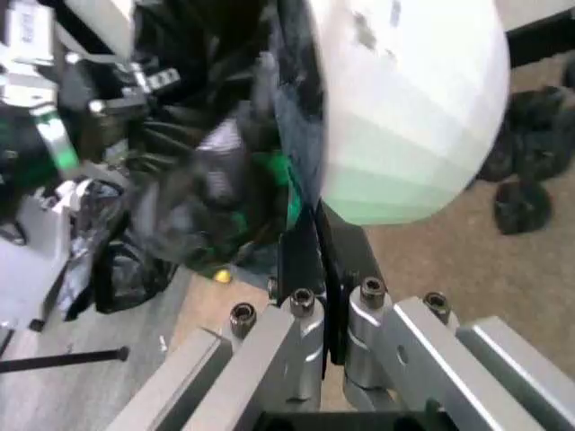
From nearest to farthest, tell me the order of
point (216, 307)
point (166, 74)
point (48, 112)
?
point (48, 112), point (166, 74), point (216, 307)

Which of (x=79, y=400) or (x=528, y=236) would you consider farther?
(x=79, y=400)

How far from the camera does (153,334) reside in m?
0.800

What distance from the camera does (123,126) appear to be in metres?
0.240

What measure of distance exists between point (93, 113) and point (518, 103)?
22.06 inches

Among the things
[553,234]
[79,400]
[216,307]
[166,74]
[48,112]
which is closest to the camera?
[48,112]

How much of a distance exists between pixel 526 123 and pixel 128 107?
524 millimetres

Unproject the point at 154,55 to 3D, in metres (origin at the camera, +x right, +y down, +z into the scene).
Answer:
(-0.123, -0.114, 0.275)

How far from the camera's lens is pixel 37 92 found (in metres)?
0.210

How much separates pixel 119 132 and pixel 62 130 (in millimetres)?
38

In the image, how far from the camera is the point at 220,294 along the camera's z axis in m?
0.698

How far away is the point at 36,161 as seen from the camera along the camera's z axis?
210mm

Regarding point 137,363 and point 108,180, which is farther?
point 108,180

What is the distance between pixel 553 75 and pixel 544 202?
0.167 m

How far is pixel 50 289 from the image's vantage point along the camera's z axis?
1432mm

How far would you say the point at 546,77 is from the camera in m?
0.442

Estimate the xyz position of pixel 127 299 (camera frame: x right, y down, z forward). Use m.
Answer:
(-0.428, 0.170, 0.792)

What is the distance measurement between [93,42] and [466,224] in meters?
1.228

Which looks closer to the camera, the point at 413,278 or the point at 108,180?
the point at 413,278

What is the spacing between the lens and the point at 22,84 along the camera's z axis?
210 mm

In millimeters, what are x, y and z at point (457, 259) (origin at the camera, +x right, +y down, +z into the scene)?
(251, 48, 423)

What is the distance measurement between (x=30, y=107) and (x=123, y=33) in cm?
98.5

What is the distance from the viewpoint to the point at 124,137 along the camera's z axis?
0.817ft
